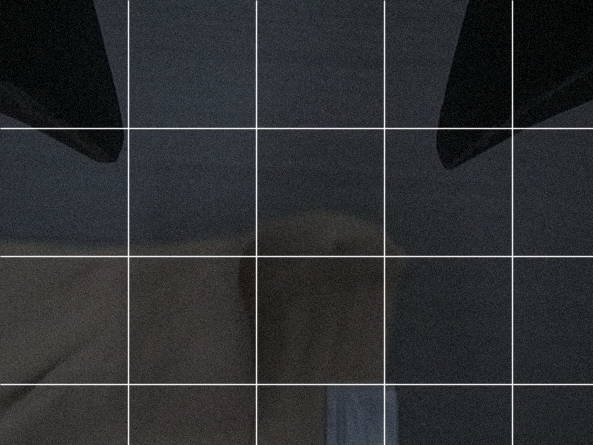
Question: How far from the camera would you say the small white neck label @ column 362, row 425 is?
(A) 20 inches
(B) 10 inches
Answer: (B) 10 inches

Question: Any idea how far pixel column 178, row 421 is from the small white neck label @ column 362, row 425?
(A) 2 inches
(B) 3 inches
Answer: (B) 3 inches

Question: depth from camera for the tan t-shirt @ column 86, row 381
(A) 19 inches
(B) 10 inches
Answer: (B) 10 inches

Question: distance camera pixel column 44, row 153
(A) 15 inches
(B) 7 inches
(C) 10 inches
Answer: (C) 10 inches

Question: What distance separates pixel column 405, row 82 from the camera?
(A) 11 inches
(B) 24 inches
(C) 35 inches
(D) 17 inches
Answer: (A) 11 inches

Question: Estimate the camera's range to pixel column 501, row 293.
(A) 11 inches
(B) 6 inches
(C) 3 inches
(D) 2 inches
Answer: (A) 11 inches

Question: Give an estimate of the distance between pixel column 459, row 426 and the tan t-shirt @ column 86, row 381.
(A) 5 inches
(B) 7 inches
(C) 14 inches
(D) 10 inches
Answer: (B) 7 inches

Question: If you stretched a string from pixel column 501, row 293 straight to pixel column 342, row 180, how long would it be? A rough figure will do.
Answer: 4 inches.

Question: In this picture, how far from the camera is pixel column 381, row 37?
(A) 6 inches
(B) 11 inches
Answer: (B) 11 inches

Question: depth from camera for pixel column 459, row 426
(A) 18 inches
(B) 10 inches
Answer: (B) 10 inches

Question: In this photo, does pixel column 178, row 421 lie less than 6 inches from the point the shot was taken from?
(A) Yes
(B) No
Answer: (B) No

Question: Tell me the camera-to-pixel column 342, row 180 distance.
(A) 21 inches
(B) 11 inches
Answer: (B) 11 inches

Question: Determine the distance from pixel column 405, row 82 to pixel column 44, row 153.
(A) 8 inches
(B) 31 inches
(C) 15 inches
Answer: (A) 8 inches

